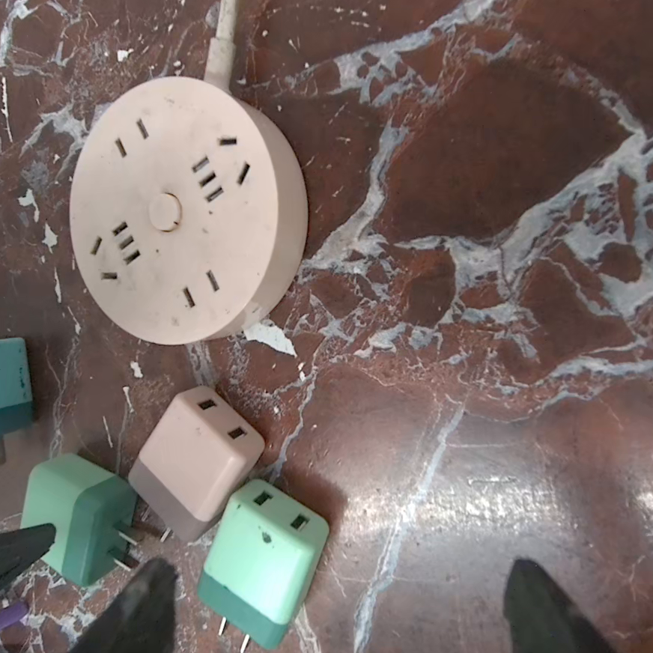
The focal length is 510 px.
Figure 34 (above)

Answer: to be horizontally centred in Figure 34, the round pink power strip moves right.
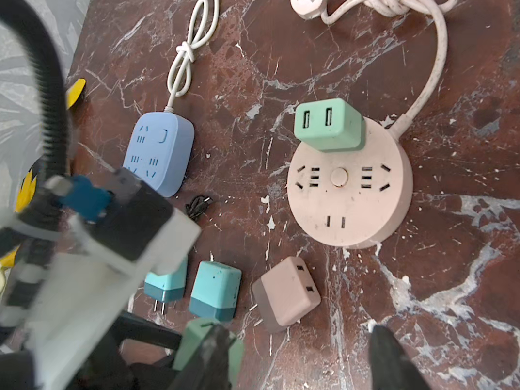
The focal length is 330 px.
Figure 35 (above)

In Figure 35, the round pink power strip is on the right.
